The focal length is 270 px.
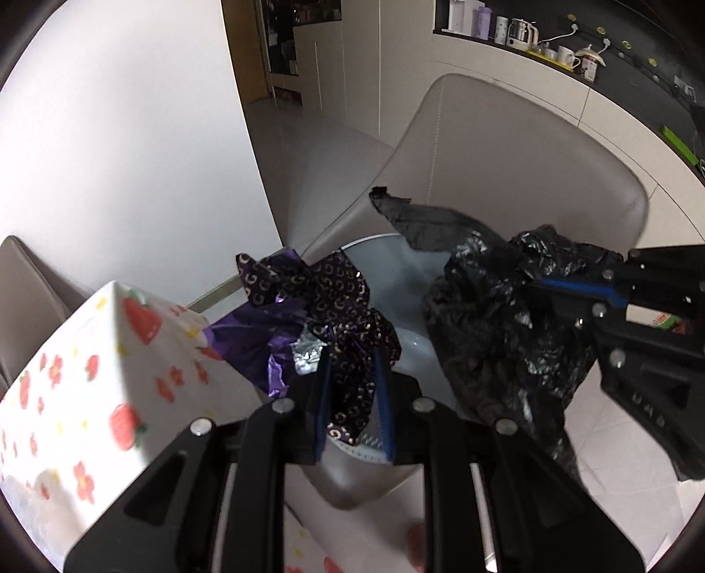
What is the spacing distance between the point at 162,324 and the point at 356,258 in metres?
0.306

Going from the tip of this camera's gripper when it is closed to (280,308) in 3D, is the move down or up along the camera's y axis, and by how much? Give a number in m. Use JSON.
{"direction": "up", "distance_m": 0.027}

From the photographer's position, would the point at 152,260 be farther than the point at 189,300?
No

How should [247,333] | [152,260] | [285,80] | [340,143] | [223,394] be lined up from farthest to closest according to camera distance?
1. [285,80]
2. [340,143]
3. [152,260]
4. [223,394]
5. [247,333]

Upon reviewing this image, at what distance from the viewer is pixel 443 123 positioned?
1.115 feet

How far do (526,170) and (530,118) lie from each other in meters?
0.074

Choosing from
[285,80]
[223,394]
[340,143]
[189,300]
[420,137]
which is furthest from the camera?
[285,80]

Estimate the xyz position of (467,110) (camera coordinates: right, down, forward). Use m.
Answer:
(0.162, -0.254, 0.303)

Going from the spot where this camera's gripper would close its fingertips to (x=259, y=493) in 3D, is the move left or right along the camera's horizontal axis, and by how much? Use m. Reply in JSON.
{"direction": "left", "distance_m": 0.020}

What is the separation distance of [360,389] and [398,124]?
194.5cm

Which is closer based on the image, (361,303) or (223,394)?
(361,303)

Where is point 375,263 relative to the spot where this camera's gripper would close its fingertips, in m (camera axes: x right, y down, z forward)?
(0.024, -0.062, 0.171)

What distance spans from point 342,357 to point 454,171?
1.194 feet

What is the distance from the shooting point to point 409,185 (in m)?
0.429

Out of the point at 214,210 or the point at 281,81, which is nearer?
the point at 214,210

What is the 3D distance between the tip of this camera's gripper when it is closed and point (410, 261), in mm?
195

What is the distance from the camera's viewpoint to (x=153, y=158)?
552mm

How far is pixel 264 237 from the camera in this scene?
3.478 feet

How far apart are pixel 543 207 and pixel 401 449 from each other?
1.149 ft

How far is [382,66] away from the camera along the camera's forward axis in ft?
4.438

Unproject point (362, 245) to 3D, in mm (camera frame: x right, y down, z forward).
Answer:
(8, -44, 277)

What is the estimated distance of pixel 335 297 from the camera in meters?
0.115

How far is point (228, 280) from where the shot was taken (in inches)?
42.47

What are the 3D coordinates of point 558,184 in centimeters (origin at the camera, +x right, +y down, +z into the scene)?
(25.6, -12.9, 25.0)

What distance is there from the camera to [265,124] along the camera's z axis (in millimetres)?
2244

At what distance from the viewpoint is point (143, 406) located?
0.193 metres

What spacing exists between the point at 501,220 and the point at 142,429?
0.498 m
